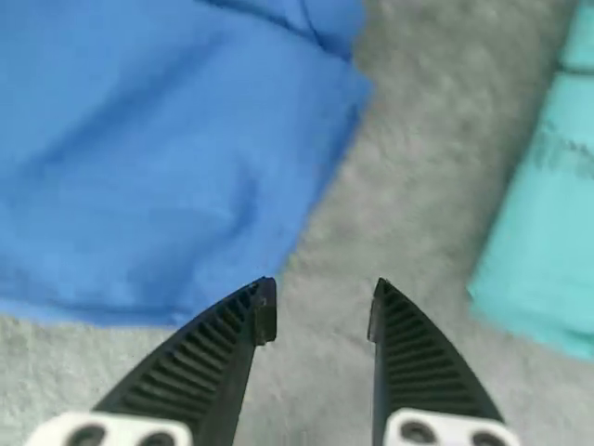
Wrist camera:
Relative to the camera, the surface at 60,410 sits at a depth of 24.7 centimetres.
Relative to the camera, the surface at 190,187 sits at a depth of 19.7 centimetres.
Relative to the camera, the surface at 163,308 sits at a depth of 22.1 centimetres.
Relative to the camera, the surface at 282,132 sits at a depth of 18.8 centimetres.
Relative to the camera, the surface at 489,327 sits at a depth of 22.4 centimetres.
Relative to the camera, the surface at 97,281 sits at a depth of 21.5 centimetres.
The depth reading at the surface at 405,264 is 21.1 centimetres.
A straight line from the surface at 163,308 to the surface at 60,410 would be 9.9 centimetres long.
